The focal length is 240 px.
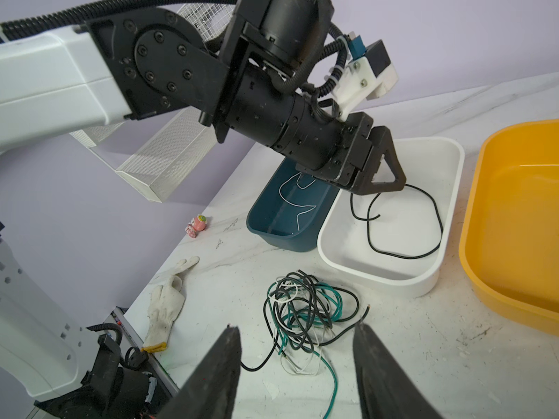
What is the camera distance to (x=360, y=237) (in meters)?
0.388

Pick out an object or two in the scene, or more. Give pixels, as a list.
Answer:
- white cable [292,203]
- teal tray [282,232]

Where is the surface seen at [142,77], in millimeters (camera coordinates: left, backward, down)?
(90, -160, -82)

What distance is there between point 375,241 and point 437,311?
4.77 inches

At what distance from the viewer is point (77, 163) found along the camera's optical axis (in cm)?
57.1

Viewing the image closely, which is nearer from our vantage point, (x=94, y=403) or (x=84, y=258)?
(x=94, y=403)

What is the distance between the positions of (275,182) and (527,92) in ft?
1.628

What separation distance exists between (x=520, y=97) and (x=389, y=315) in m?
0.440

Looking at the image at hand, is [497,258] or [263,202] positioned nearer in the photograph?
[497,258]

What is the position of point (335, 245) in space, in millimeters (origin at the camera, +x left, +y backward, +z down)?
(-92, -378, 55)

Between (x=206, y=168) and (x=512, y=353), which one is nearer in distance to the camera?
(x=512, y=353)

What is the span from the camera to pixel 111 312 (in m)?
0.655

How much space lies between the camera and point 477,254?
27.7 cm

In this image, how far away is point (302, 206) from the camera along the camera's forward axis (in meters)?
0.511

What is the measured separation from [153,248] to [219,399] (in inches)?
28.51

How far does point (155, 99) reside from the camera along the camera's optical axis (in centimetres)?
16.8

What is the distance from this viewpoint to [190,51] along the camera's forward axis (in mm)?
156

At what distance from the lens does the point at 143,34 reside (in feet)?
0.488
